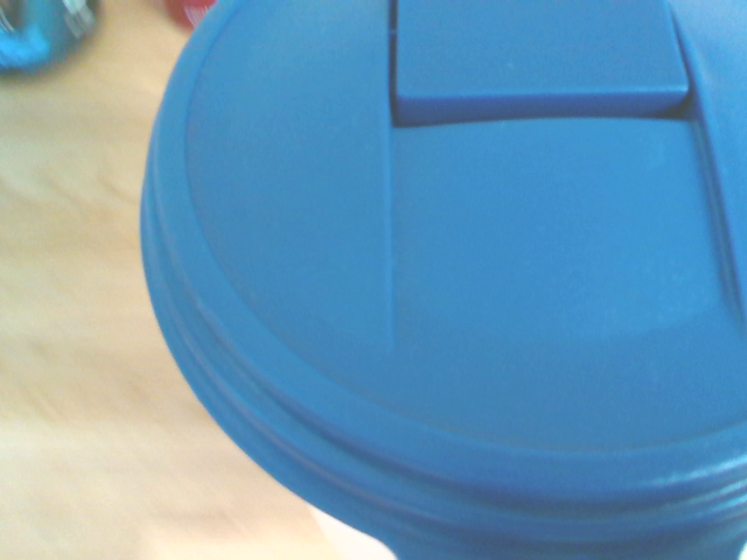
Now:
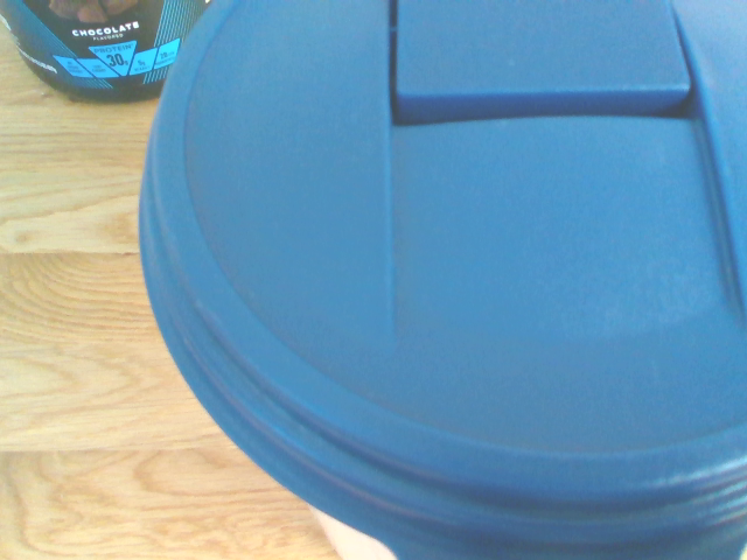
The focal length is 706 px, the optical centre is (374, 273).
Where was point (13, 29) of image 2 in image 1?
out of view
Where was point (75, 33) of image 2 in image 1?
out of view
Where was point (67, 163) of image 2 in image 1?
out of view
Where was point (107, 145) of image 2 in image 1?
out of view
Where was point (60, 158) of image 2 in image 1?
out of view
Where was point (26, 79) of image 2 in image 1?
out of view
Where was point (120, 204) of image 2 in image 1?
out of view
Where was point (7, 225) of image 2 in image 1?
out of view
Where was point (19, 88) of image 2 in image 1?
out of view
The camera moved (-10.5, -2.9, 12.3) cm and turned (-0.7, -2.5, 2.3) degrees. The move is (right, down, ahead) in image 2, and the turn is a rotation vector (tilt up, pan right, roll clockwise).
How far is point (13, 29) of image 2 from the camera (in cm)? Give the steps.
Match in image 1: out of view, so can't triangulate
Depth ≈ 37.5 cm
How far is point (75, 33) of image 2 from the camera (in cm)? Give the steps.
Match in image 1: out of view, so can't triangulate
Depth ≈ 36.3 cm
